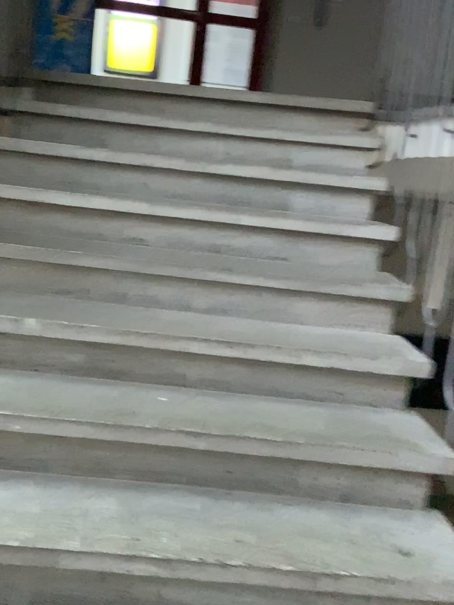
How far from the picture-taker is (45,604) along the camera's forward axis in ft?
4.93

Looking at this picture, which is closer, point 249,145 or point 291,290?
point 291,290

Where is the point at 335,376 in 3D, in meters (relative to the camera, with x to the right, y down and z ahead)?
(0.31, 0.21, 2.10)

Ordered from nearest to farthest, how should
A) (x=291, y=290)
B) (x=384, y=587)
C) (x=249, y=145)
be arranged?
(x=384, y=587), (x=291, y=290), (x=249, y=145)

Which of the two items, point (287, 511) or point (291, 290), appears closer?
point (287, 511)

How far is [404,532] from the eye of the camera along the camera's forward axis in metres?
1.71

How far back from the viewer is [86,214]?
2.60 m

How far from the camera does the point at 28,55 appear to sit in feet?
15.5

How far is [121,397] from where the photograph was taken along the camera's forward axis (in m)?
1.90

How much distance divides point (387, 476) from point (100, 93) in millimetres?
2211

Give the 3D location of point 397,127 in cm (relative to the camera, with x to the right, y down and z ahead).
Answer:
(58, -59, 254)

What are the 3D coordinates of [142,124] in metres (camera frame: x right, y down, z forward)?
(-0.36, -0.76, 3.14)

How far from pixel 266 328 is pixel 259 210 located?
709 mm

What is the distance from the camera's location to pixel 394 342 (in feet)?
7.05

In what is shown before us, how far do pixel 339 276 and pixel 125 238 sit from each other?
2.39ft

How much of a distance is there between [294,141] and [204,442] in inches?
68.4

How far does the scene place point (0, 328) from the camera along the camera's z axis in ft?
6.57

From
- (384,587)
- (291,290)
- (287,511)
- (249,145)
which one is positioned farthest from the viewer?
(249,145)

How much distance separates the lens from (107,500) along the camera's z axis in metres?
1.67

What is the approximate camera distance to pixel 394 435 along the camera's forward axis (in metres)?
1.85

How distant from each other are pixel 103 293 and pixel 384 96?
1.90 m

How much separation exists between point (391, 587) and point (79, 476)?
29.7 inches
